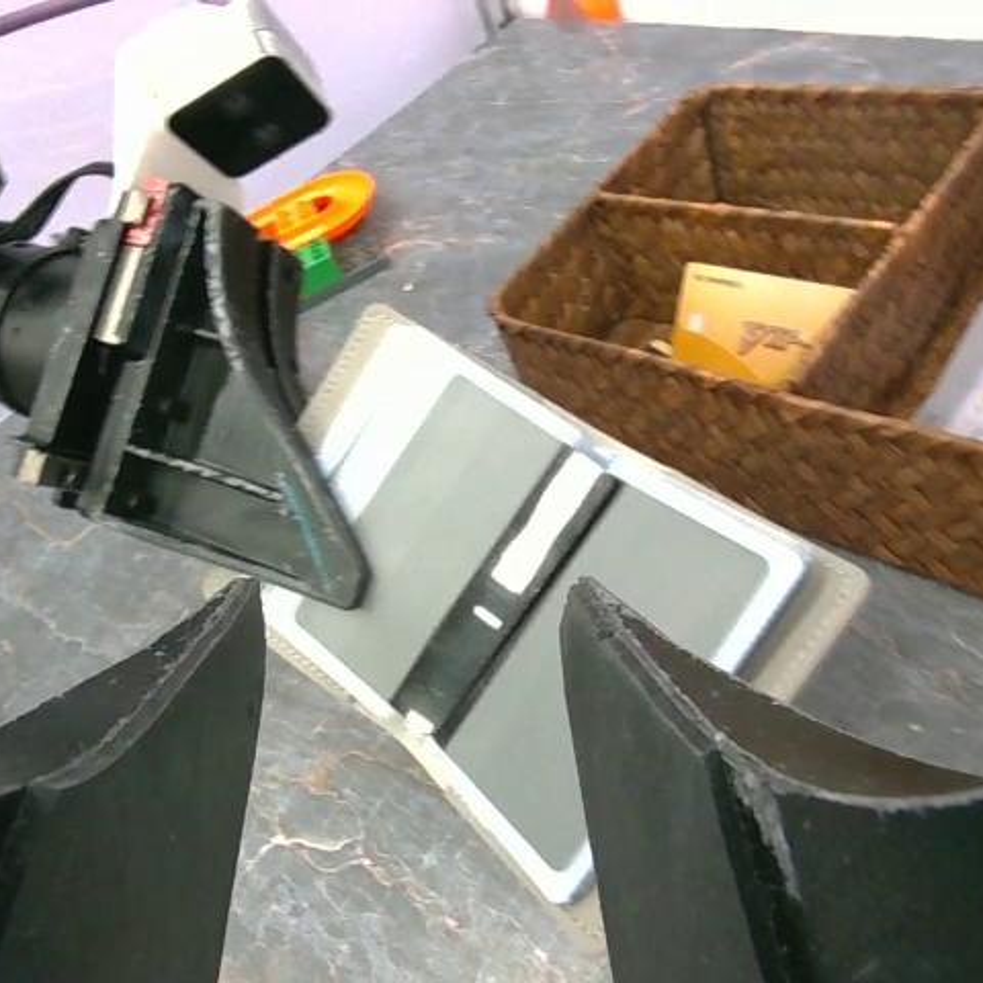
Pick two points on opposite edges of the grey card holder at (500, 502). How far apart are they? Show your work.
Actual size ≈ 9.9 cm
Edge pixels: (424, 768), (621, 444)
Size in pixels = √((621 − 424)² + (768 − 444)²) = 379 px
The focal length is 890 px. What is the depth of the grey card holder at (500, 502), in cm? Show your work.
Depth = focal length × actual size ÷ size in pixels = 890 × 9.9 ÷ 379 = 23.2 cm
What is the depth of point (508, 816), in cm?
21.0
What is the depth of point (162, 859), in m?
0.089
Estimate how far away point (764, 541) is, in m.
0.195
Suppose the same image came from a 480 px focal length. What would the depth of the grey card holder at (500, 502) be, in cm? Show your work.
Depth = focal length × actual size ÷ size in pixels = 480 × 9.9 ÷ 379 = 12.5 cm
